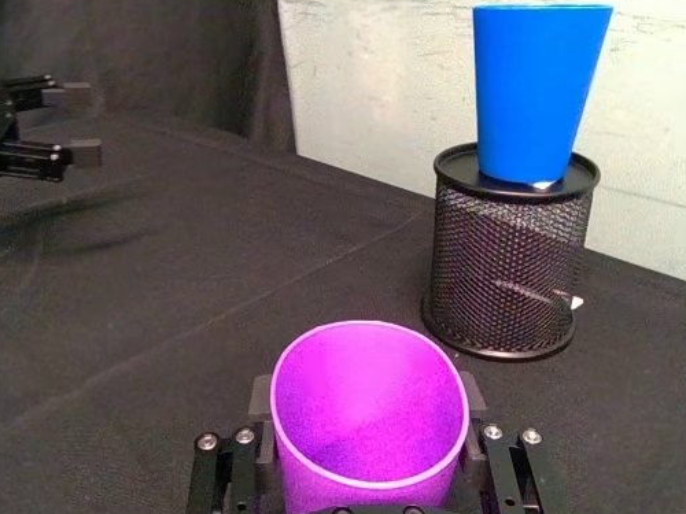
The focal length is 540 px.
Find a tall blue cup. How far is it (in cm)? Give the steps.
Position in the image: (537, 52)
Edge pixels: (542, 6), (542, 181)
Apparent size = 181 − 6 = 175 px
Real size ≈ 8.2 cm
Distance from the camera = focal length × real size ÷ apparent size = 540 × 8.2 ÷ 175 = 25.3 cm
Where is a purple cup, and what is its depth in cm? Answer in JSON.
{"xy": [369, 405], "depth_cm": 16.7}
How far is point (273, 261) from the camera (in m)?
0.401
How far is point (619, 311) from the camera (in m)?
0.329
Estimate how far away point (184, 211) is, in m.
0.490
